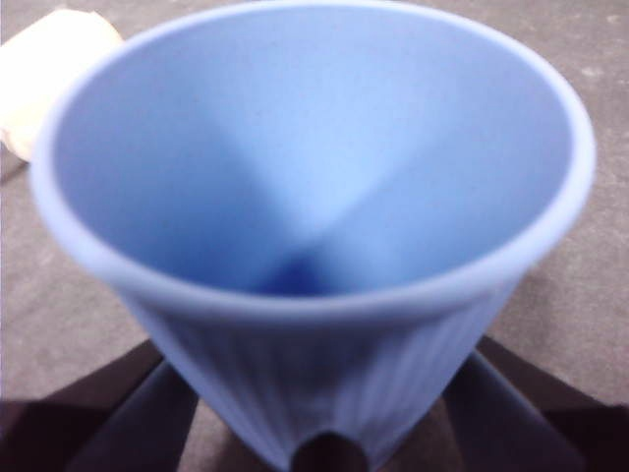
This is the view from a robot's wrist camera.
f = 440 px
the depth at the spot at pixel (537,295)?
16.2 centimetres
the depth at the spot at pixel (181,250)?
10.6 centimetres
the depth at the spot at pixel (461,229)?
9.7 centimetres
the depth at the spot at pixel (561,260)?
17.1 centimetres
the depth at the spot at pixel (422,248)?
11.3 centimetres
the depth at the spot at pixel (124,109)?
8.6 centimetres
